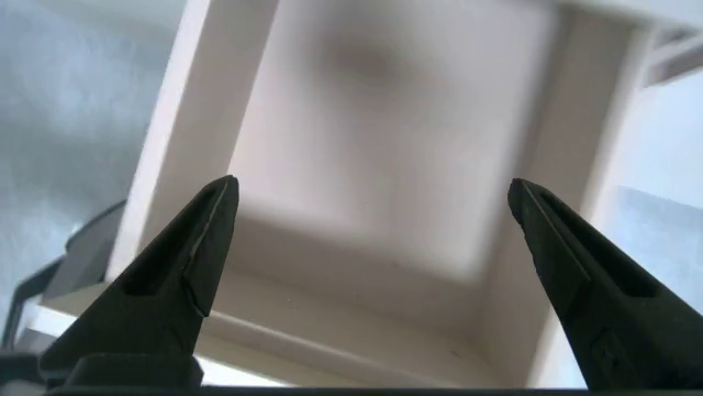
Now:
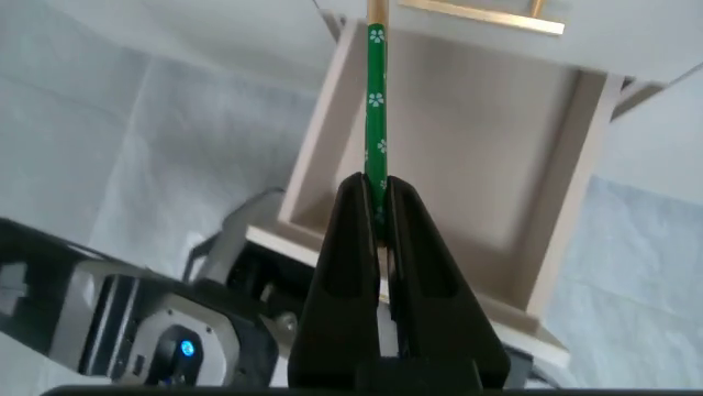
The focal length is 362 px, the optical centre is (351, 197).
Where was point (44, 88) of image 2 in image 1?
out of view
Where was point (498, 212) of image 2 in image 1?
[458, 227]
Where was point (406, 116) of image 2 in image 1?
[328, 90]
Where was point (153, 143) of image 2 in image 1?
out of view
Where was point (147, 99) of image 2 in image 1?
out of view
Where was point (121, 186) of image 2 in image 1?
out of view
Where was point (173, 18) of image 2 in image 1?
out of view
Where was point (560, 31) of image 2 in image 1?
out of view
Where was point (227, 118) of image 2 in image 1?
[78, 92]
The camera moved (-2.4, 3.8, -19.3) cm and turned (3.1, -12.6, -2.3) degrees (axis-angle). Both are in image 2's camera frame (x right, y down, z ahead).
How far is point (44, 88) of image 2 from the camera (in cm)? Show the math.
Match in image 1: out of view, so can't triangulate
Depth ≈ 91.5 cm
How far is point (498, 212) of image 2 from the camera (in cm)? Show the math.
Match in image 1: (458, 227)
Lens distortion: small
With the camera's turn undone = (458, 227) rotated by (-3.1, 12.6, 2.3) degrees = (551, 257)
Disparity in x = 551 − 498 = 53 px
Pixels from centre = 551 − 351 = 200 px
Depth = (focal length × move right − pixels from centre × move ahead) / disparity = (362 × (-2.4) − 200 × (-19.3)) / 53 = (-868.8 − (-3860)) / 53 = 2991.2 / 53 = 56.4 cm
